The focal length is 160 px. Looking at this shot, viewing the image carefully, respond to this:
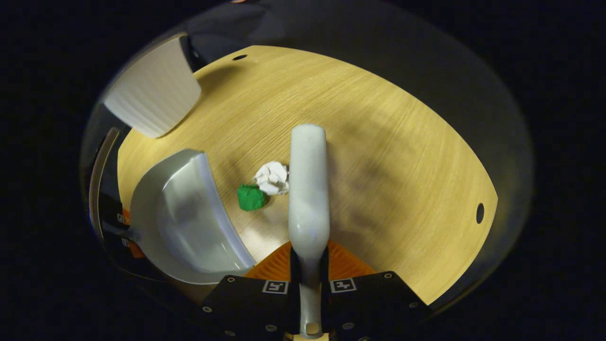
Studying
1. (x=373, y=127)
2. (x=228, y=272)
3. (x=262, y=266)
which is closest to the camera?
(x=262, y=266)

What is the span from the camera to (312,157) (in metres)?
0.127

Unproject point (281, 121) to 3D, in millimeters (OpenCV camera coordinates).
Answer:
(-37, -99, 233)

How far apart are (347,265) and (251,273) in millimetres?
71

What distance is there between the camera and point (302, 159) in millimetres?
127

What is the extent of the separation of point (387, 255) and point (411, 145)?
0.685 ft

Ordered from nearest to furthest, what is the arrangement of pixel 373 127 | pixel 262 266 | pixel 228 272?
1. pixel 262 266
2. pixel 228 272
3. pixel 373 127

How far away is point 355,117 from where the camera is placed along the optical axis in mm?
232

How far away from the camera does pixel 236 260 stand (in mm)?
166

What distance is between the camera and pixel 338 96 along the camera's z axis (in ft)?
0.803

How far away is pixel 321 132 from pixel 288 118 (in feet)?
0.400

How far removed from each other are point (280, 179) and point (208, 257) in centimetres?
18.2

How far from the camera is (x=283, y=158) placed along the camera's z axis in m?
0.209

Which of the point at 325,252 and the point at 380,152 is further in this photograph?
the point at 380,152

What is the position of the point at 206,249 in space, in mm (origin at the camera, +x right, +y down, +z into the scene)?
(-149, 130, 168)

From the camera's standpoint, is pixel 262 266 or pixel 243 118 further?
pixel 243 118

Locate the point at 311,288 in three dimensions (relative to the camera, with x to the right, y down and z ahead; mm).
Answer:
(7, 122, 105)

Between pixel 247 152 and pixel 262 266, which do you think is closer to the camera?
pixel 262 266

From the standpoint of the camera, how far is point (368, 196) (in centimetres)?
19.1

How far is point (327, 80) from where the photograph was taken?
25.8 centimetres

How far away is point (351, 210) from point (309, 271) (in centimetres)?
10.6

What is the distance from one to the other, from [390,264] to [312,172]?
20.0 cm

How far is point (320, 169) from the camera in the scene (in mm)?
126
